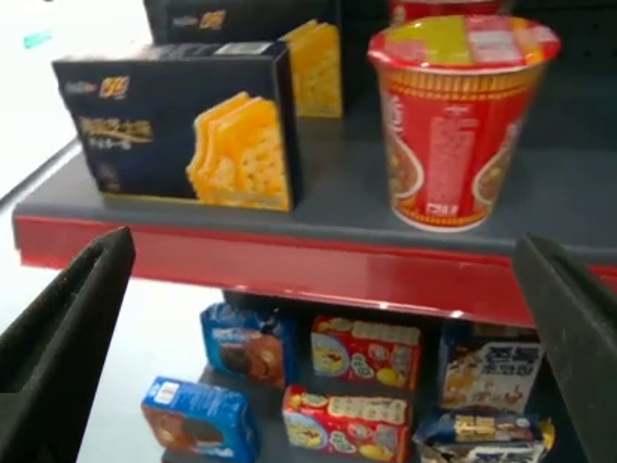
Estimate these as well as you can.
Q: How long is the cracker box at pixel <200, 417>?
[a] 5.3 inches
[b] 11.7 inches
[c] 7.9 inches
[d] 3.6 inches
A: a
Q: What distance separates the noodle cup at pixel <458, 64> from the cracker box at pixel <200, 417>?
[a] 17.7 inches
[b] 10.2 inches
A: a
